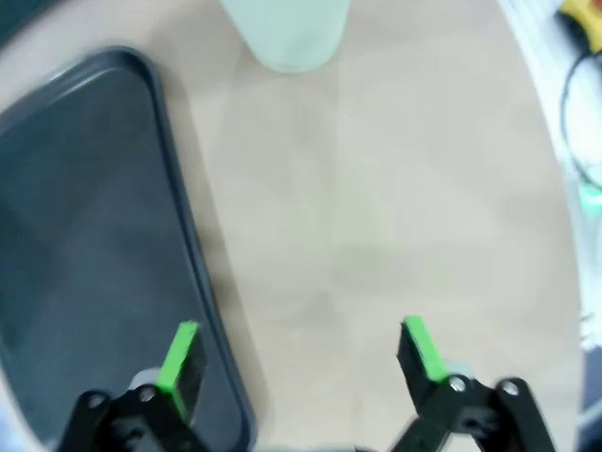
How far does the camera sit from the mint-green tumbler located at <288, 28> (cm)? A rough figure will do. 16 centimetres
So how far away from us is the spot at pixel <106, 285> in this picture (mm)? 235 millimetres
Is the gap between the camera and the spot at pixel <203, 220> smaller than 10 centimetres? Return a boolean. False
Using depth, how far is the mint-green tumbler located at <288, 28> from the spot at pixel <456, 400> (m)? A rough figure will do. 0.17 metres
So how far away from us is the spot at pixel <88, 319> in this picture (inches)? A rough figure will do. 9 inches
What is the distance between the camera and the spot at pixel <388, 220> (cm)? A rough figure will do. 22 centimetres
